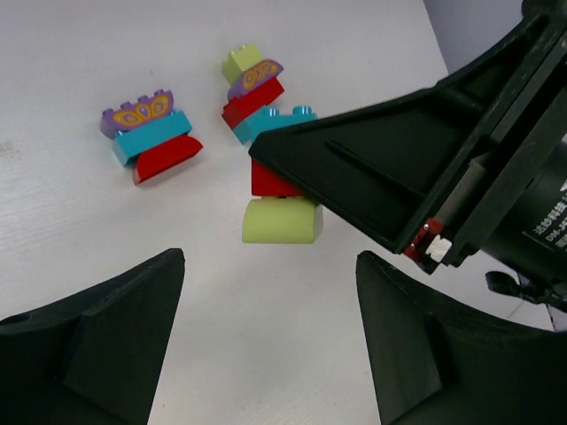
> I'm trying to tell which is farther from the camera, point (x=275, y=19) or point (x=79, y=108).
Point (x=275, y=19).
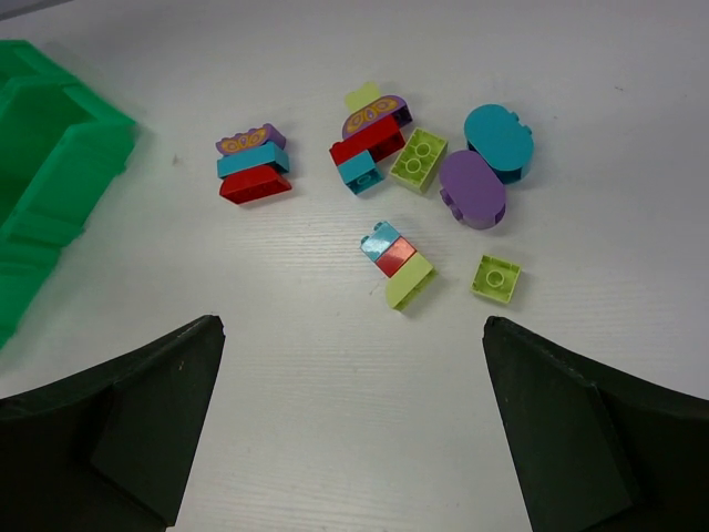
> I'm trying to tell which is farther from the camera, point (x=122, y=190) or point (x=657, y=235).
Point (x=122, y=190).
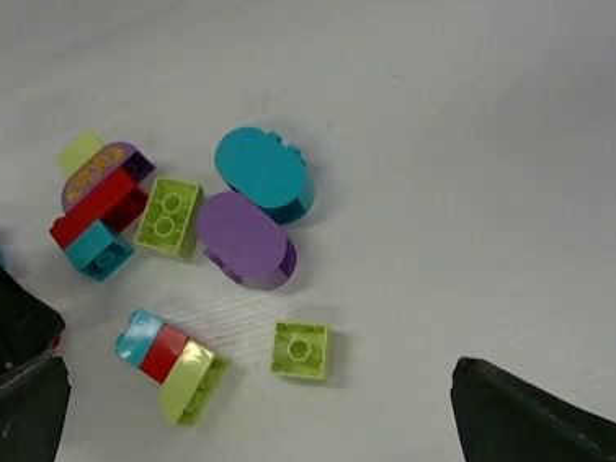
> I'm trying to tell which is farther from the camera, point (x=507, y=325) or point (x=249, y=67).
Point (x=249, y=67).
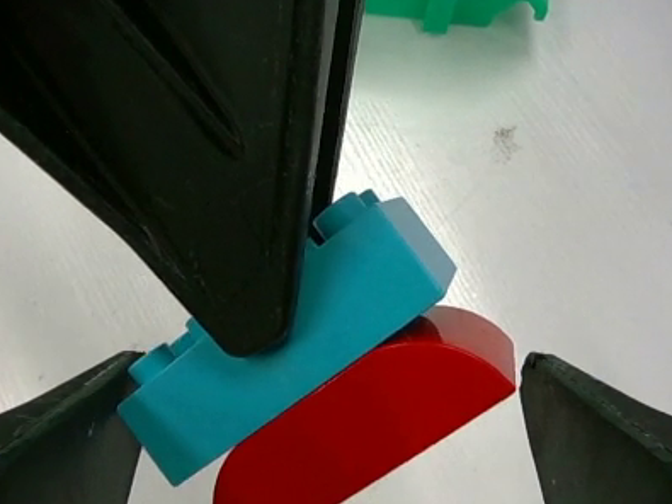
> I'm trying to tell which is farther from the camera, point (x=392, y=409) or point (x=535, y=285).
Point (x=535, y=285).
